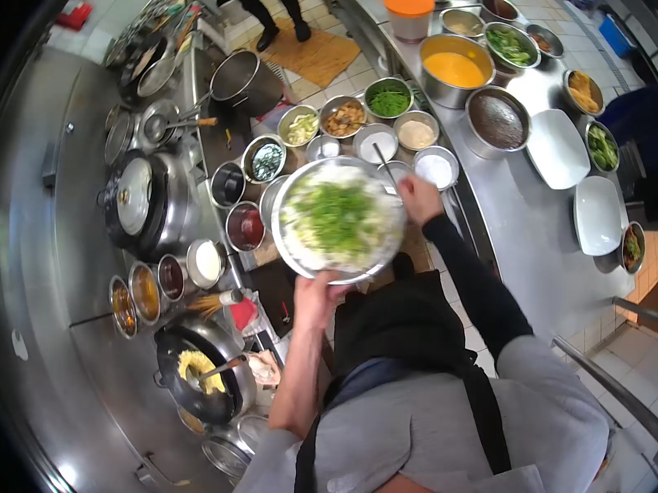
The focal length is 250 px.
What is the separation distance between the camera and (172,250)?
3.249 ft

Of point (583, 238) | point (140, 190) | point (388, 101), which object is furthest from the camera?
point (140, 190)

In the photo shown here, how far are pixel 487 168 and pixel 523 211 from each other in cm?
15.6

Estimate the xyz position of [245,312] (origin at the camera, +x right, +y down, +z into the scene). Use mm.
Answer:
(-302, 233, 848)

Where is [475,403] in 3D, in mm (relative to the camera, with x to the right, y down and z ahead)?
(147, 163, 190)

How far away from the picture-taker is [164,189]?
2.933ft

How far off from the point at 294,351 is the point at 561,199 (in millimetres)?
782

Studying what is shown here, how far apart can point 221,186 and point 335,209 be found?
2.025 ft

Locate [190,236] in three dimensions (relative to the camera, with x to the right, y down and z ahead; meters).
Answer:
(-0.605, -0.043, 0.988)

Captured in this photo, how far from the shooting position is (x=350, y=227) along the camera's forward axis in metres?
0.410

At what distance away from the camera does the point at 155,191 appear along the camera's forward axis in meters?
0.857

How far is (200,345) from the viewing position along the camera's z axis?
2.766 ft

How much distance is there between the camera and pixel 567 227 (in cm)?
47.1

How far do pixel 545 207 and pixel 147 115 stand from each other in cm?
162.5

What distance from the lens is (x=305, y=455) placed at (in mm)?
224

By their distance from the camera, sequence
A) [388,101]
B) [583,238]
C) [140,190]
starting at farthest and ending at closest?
[140,190]
[388,101]
[583,238]

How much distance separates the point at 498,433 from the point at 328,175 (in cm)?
43.5

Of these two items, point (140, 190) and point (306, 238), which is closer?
point (306, 238)

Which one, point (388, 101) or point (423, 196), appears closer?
point (423, 196)

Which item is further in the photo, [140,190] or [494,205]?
[140,190]

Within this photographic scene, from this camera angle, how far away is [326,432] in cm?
25.0

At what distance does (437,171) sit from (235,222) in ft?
2.139

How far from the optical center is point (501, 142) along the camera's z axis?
0.454 m
